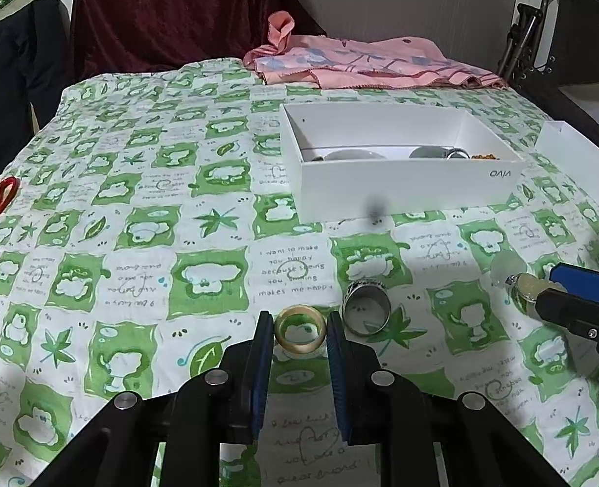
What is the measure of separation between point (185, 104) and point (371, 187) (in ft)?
0.955

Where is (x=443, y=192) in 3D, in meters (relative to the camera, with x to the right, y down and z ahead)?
(0.103, -0.036, 0.196)

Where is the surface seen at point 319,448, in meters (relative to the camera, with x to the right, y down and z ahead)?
(0.008, 0.084, 0.104)

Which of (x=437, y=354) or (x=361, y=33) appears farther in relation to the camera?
(x=361, y=33)

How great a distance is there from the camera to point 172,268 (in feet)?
0.545

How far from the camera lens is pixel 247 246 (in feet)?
0.588

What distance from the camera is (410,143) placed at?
0.881ft

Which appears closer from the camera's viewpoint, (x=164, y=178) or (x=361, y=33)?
(x=164, y=178)

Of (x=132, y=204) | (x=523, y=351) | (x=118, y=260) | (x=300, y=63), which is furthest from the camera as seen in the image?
(x=300, y=63)

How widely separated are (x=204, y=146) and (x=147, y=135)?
0.284 feet

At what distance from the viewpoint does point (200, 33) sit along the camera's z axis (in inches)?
17.89

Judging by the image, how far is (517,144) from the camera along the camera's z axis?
0.302 m

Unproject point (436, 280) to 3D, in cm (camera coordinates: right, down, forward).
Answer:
(8.0, 2.2, 16.3)

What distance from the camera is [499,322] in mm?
142

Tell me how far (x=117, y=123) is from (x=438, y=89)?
1.603 ft

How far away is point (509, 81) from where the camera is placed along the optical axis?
610 mm

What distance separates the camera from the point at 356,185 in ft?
0.587

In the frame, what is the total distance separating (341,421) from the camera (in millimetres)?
72

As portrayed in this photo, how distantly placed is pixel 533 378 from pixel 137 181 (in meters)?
0.314

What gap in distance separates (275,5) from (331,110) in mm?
411

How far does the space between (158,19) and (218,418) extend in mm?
644

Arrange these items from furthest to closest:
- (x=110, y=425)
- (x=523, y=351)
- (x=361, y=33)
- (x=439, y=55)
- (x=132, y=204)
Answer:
(x=361, y=33) → (x=439, y=55) → (x=132, y=204) → (x=523, y=351) → (x=110, y=425)

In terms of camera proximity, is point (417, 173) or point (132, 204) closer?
point (417, 173)
